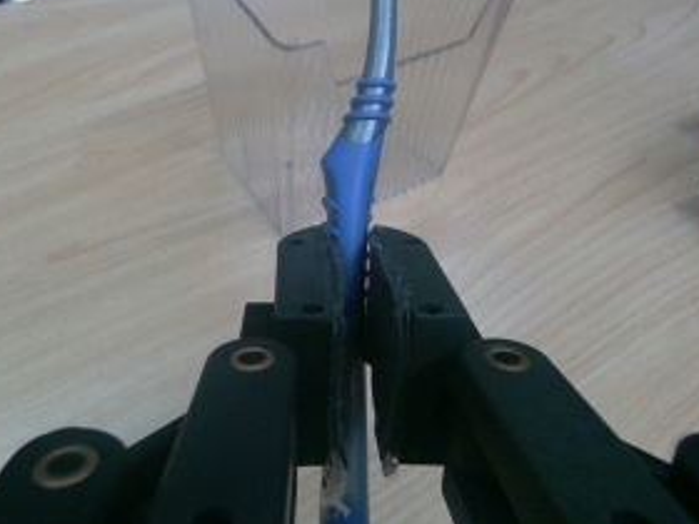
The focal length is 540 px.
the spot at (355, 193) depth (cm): 11.0
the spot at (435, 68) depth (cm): 22.4
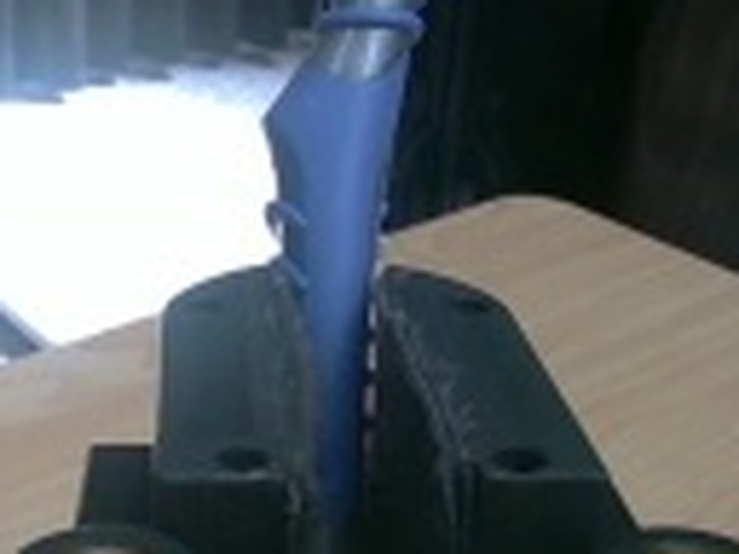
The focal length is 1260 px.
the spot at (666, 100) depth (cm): 155.0
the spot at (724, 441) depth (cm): 41.5
